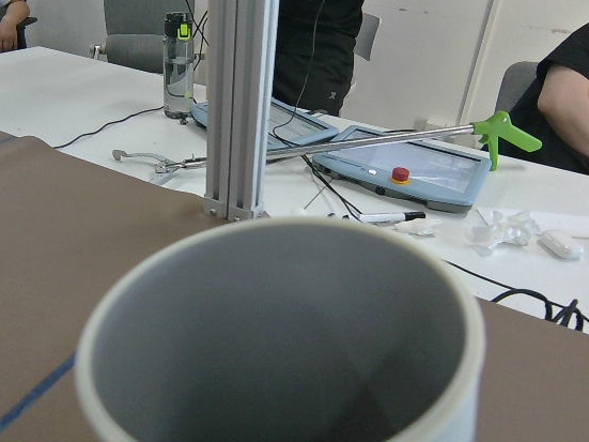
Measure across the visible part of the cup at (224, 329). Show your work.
Actual span: about 8.6 cm
Opposite edges: (84, 329), (483, 329)
Span in pixels = 483 - 84 = 399 px
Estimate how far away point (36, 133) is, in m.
1.03
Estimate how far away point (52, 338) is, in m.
0.41
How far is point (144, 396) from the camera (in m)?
0.13
